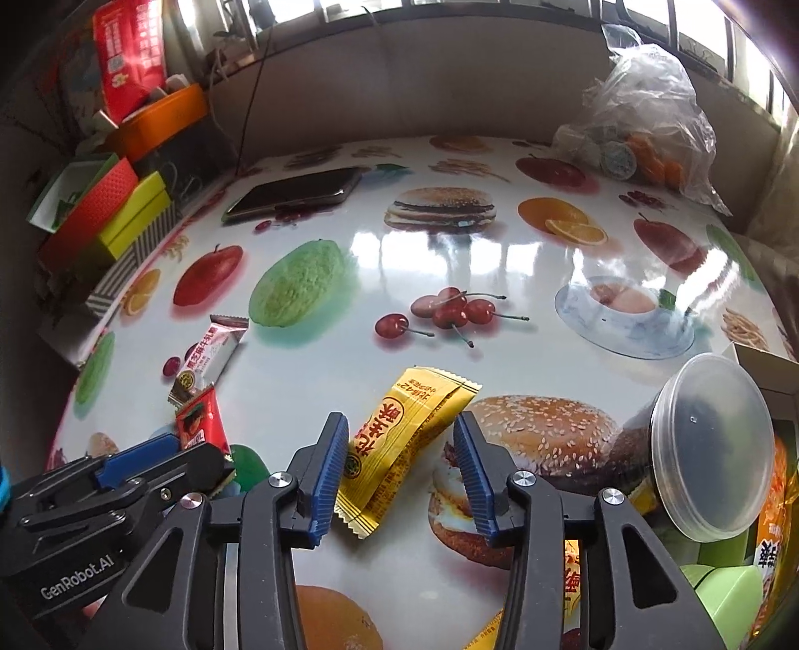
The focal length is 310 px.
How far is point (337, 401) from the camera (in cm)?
15.5
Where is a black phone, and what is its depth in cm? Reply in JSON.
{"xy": [323, 188], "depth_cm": 28.7}
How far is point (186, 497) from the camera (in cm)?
6.1
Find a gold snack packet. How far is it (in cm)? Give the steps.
Position in the image: (425, 398)
Opposite edges: (366, 421), (414, 457)
Span in the image = √((414 - 366)² + (457 - 421)²) = 60 px
Actual span ≈ 2.4 cm
Distance = focal length · actual span / span in the image = 310 · 2.4 / 60 = 12.4 cm
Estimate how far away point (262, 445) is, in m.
0.146
